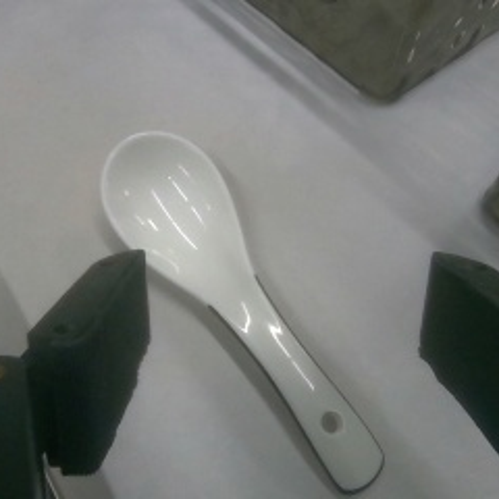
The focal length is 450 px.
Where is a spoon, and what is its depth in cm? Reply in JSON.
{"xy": [169, 211], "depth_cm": 16.1}
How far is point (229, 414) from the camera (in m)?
0.142
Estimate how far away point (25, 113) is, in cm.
20.1
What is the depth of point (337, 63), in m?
0.199
